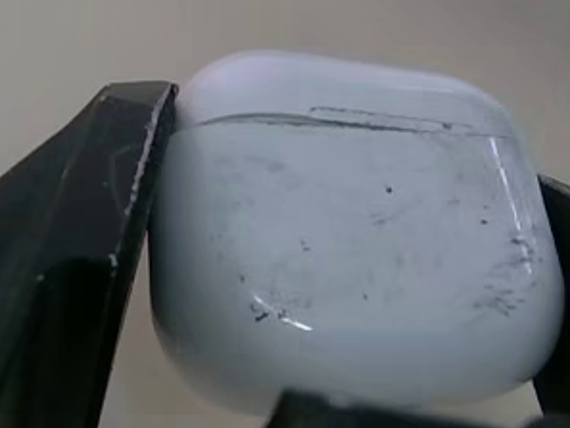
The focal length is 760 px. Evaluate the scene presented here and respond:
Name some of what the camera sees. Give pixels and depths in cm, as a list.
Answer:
- white case (348, 242): 8.0 cm

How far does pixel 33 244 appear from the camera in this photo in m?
0.065

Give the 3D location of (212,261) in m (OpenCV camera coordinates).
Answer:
(-0.007, 0.005, 0.078)

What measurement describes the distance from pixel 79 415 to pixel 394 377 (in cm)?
3.0

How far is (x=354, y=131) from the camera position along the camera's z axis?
8.7cm

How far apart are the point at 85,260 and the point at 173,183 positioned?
22mm

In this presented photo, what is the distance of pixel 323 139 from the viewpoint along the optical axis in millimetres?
86

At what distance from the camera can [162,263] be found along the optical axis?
0.265 ft

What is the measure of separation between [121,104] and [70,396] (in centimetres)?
3.2

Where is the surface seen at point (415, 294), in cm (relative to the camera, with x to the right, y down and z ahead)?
(1.3, 0.8, 7.8)

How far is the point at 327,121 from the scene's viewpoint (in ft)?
0.286

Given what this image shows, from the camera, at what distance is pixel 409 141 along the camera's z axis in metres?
0.088

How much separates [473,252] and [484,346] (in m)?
0.010

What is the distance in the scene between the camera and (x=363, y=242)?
81 mm

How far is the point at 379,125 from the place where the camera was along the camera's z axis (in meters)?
0.088
